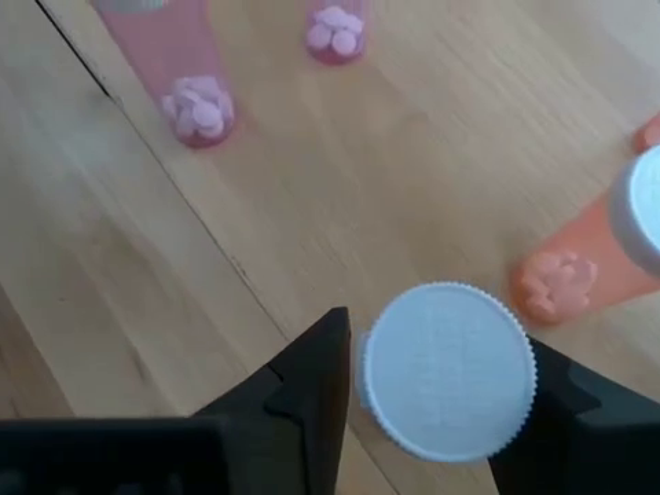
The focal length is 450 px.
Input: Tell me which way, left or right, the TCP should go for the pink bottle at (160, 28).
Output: left
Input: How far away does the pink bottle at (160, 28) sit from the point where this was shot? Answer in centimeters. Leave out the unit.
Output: 9.8
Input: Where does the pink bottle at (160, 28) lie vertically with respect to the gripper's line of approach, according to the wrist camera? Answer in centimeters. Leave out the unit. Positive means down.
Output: -6.7
